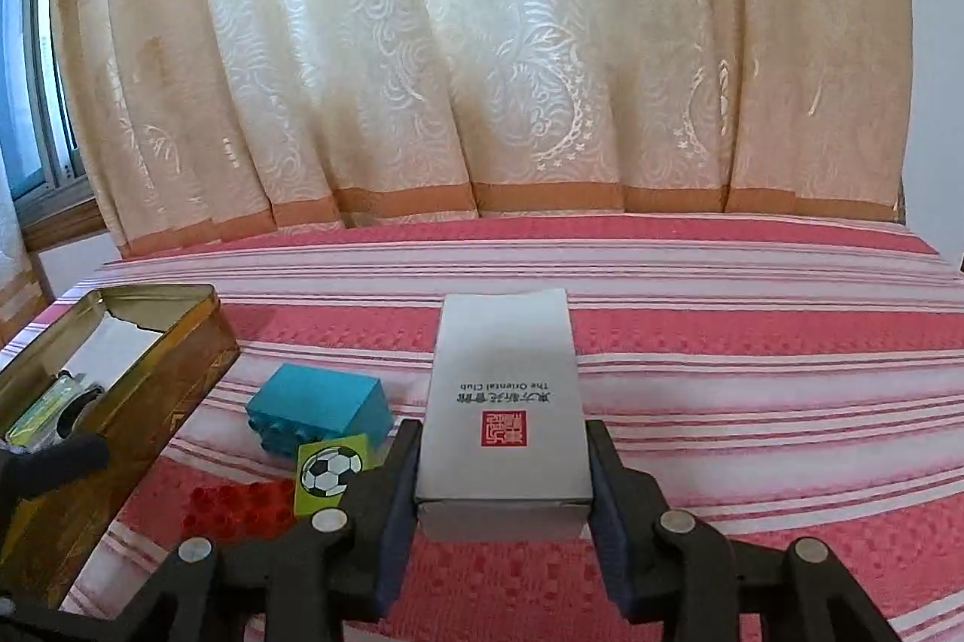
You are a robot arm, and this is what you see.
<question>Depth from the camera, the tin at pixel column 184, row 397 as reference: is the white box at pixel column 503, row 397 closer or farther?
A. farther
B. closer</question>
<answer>B</answer>
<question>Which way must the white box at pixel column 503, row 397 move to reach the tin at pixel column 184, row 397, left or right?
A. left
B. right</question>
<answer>A</answer>
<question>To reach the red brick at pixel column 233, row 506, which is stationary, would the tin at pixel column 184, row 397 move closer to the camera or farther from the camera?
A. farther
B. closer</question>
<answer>B</answer>
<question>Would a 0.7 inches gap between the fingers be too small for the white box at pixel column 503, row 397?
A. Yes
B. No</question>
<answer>A</answer>
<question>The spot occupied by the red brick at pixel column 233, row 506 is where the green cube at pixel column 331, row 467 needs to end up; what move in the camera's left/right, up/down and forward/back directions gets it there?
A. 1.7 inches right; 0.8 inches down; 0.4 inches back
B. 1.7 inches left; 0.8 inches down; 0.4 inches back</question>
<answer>B</answer>
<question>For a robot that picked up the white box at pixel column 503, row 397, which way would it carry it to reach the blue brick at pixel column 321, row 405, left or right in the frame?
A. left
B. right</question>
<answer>A</answer>
